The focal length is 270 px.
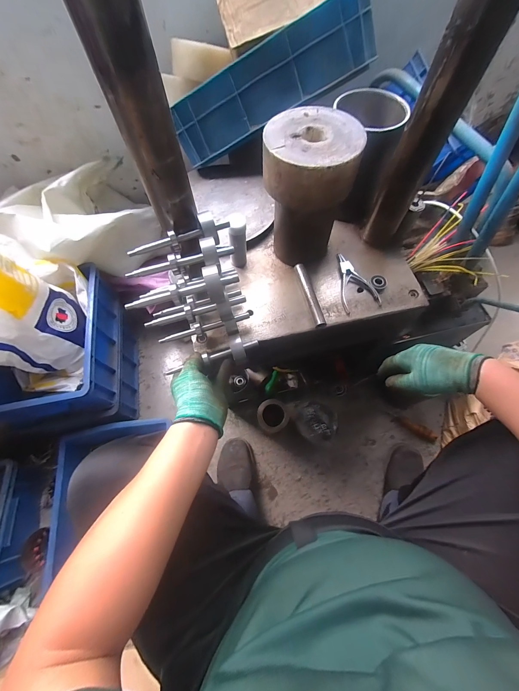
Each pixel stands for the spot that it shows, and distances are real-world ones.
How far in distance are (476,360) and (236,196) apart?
572 mm

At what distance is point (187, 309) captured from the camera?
1.401ft

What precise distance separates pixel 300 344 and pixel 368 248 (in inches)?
14.95

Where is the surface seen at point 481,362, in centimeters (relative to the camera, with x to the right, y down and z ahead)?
(30.8, 2.4, 37.9)

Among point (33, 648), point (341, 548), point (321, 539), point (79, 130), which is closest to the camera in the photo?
point (33, 648)

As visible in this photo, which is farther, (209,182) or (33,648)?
(209,182)

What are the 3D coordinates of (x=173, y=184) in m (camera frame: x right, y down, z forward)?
(-0.120, -0.225, 0.381)

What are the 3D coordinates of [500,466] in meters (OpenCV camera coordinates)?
(0.359, 0.180, 0.406)

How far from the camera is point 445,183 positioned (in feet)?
2.165

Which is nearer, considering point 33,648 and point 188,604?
point 33,648

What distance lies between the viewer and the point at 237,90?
1.819 ft

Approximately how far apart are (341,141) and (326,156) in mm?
39

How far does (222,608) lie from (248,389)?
55.8 cm

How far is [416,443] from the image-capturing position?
84.2 centimetres

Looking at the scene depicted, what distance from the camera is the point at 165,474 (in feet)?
1.091

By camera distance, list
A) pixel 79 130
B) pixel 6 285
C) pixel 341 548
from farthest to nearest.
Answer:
pixel 79 130 → pixel 6 285 → pixel 341 548

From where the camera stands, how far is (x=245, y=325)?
0.516 meters

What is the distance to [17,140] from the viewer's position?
75.7 centimetres

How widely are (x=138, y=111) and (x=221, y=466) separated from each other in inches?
30.71

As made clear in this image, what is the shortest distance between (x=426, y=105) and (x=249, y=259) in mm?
355

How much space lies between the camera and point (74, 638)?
24.9 cm

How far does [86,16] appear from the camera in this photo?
9.35 inches

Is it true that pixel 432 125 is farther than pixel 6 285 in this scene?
No
